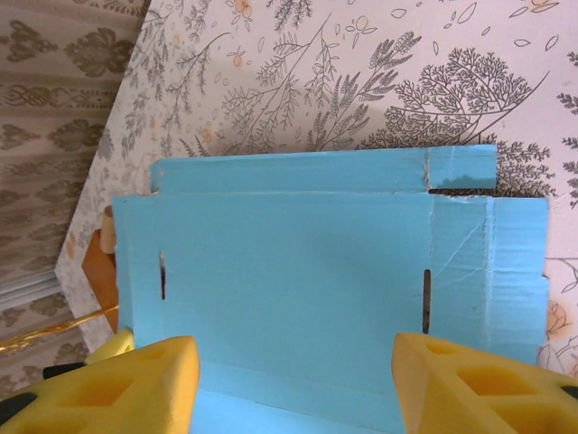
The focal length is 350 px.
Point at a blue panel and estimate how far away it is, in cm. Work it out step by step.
Position in the image: (307, 271)
Endpoints: (120, 301), (547, 286)
Span in pixels = √((547 − 120)² + (301 − 286)²) = 427 px
True span ≈ 30.3 cm
Depth = focal length × true span / span in pixels = 350 × 30.3 / 427 = 24.8 cm
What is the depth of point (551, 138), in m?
0.174
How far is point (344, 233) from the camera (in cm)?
21.4
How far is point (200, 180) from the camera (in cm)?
25.8
